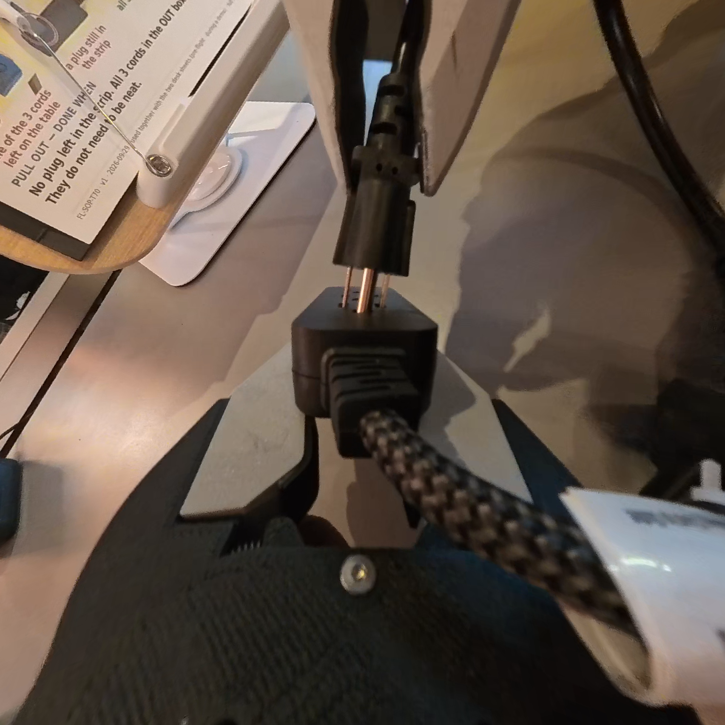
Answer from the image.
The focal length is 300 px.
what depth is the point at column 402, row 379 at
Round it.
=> Around 0.06 m.
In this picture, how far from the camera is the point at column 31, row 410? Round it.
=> Around 0.31 m.
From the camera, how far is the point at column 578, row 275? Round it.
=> Around 0.15 m.
